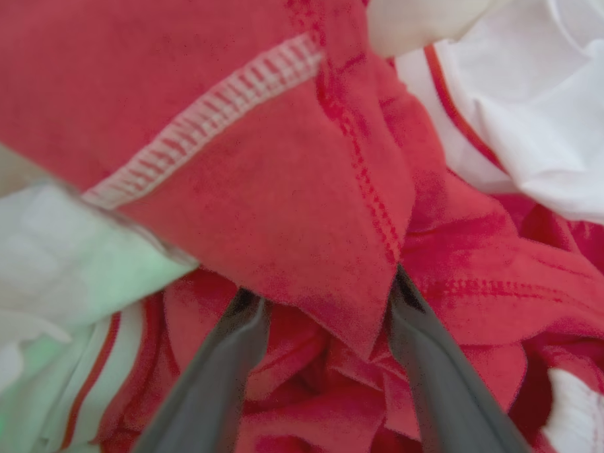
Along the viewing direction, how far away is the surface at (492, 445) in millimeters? 51 mm
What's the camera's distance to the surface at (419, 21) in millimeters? 110 mm
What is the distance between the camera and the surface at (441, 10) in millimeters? 108 mm
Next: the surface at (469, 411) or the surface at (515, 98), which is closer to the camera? The surface at (469, 411)
